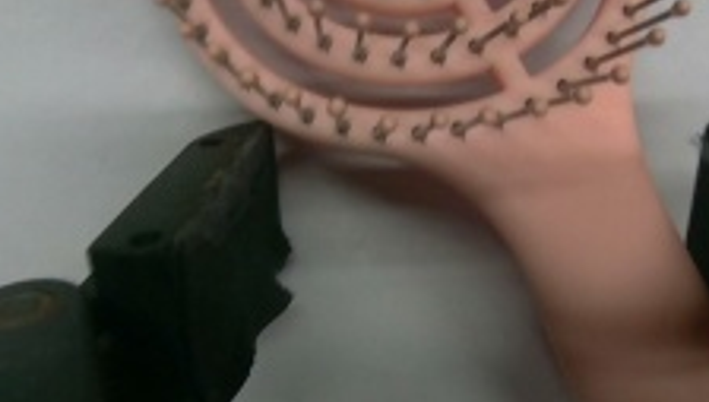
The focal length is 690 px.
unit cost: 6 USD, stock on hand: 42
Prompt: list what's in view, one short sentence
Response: A pink vented hairbrush and black gripper parts over a pale grey surface.

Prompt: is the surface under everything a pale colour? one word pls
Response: Yes

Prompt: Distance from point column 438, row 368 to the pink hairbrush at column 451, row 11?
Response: Somewhere around 56 millimeters.

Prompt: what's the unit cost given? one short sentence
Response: The unit cost is 6 USD.

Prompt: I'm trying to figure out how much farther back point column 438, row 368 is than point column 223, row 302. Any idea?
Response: Point column 438, row 368 is farther by 33 millimeters.

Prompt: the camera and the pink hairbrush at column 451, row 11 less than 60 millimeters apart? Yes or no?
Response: no

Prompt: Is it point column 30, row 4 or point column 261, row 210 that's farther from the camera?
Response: Point column 30, row 4.

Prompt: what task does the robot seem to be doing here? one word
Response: Grasping

